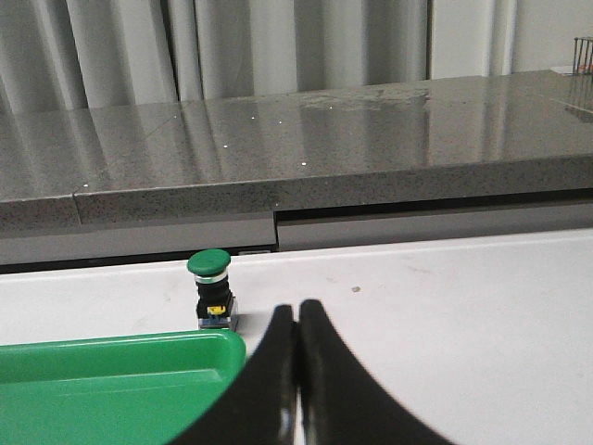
Query: Depth of the spot at pixel x=92, y=342 from the viewer?
Result: Looks like 38.8 cm.
Query: Find a green button. Give the pixel, then the depth in cm.
Result: x=212, y=287, 39.5 cm
